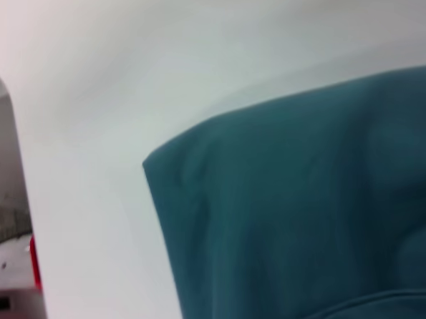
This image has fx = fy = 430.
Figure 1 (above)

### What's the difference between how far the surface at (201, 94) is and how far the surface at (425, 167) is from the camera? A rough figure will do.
Roughly 5 cm.

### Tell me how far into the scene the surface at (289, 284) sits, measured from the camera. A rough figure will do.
Roughly 20 cm.

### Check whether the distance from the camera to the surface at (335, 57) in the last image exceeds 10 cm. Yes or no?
Yes.

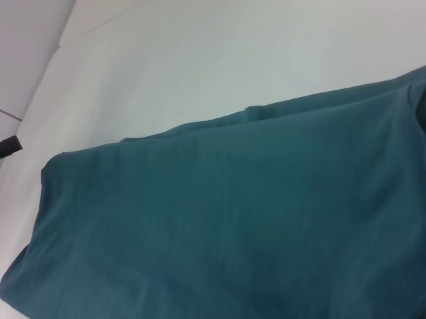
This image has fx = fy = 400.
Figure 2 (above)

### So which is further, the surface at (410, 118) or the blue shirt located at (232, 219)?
The blue shirt located at (232, 219).

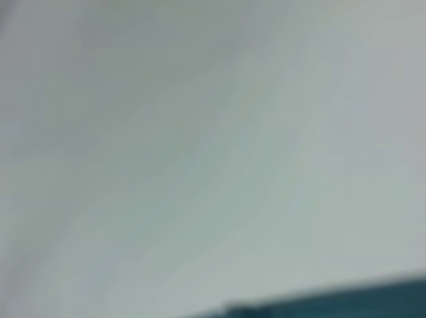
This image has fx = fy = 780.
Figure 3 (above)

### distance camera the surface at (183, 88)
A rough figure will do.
Roughly 63 cm.

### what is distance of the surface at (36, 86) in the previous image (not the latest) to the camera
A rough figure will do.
Roughly 90 cm.

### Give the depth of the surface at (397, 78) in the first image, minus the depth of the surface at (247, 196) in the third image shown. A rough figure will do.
-27 cm.

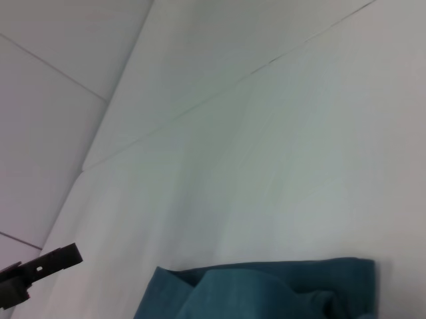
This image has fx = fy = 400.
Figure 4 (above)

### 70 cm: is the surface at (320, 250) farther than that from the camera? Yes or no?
No.

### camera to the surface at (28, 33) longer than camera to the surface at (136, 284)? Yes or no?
Yes.

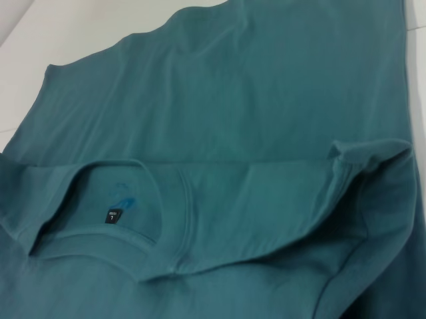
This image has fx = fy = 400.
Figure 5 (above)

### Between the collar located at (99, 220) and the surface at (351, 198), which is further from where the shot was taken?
The collar located at (99, 220).

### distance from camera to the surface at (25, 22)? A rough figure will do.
Roughly 92 cm.

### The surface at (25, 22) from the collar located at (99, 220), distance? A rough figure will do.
Roughly 73 cm.

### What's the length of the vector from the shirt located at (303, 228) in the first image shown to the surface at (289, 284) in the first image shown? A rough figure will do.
Roughly 3 cm.

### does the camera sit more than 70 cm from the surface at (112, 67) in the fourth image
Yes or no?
Yes.

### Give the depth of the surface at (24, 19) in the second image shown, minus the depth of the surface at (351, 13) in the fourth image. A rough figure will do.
48 cm.

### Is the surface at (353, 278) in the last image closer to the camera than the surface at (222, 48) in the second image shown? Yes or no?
Yes.

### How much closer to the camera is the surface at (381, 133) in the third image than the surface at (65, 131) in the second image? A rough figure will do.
23 cm.

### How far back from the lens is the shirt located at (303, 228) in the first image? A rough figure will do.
Roughly 20 cm.

